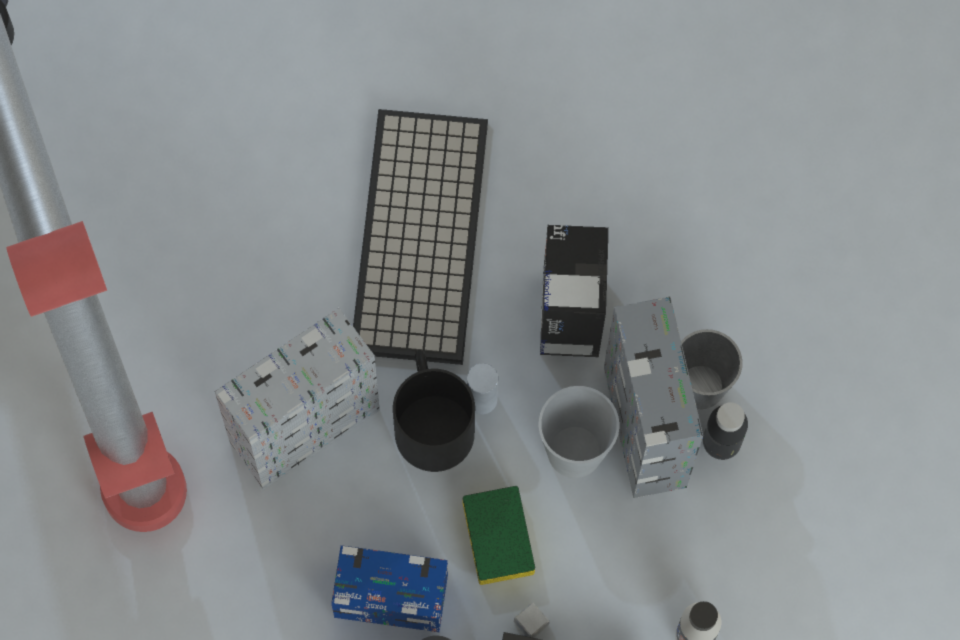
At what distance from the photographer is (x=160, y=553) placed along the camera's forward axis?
307.3 cm

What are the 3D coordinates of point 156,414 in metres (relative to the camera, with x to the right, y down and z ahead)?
(-0.369, 0.108, 3.122)

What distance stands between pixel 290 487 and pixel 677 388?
0.480 metres

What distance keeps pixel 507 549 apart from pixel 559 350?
0.243m

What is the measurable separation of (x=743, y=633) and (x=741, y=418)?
24.3 cm

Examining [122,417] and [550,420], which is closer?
[122,417]

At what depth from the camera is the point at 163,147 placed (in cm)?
322.3

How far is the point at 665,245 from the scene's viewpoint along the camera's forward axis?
10.466ft

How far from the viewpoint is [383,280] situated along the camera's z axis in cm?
315.6

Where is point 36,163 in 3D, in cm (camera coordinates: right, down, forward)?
(-44.1, -15.6, 272.4)

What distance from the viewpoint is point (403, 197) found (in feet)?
10.459

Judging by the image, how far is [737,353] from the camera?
10.013 ft

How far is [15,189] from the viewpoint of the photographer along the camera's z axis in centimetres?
270.6

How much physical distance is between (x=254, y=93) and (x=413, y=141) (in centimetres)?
20.1

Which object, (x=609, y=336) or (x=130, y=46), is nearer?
(x=609, y=336)

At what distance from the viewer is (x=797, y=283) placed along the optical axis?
3.177 m
